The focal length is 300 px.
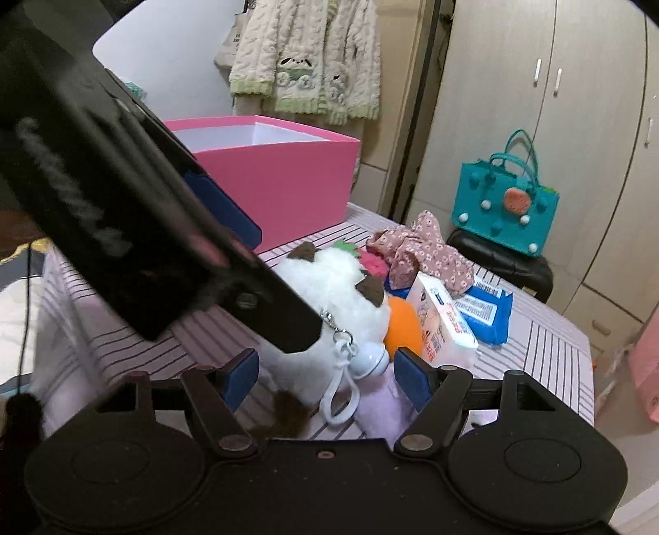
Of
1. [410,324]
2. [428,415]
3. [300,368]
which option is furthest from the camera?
[410,324]

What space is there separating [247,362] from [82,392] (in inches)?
4.99

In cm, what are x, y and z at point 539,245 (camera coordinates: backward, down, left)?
(-70.9, -11.5, -60.5)

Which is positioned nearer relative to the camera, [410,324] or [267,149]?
[410,324]

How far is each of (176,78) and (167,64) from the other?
9.2 cm

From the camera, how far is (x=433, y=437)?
0.06m

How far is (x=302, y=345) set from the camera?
0.352 feet

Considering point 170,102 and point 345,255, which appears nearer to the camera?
point 345,255

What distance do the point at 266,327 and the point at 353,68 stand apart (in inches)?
45.87

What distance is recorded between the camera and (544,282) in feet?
2.30

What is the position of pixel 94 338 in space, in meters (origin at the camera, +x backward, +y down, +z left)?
(-0.172, 0.038, 0.165)

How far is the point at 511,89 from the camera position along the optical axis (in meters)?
0.69

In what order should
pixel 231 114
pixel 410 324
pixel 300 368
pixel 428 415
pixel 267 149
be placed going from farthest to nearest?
1. pixel 231 114
2. pixel 267 149
3. pixel 410 324
4. pixel 300 368
5. pixel 428 415

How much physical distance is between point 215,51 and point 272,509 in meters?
1.64

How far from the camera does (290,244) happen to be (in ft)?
1.07

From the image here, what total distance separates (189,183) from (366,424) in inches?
6.08

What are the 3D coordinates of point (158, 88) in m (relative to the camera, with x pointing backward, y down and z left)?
(-1.013, -0.888, 0.750)

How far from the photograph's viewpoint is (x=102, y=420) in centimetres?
5.3

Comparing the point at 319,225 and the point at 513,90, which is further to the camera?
the point at 513,90

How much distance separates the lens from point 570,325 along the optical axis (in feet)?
0.97

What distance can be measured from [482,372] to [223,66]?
60.91 inches

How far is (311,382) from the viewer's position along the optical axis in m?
0.14

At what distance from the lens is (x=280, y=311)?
9.3 centimetres
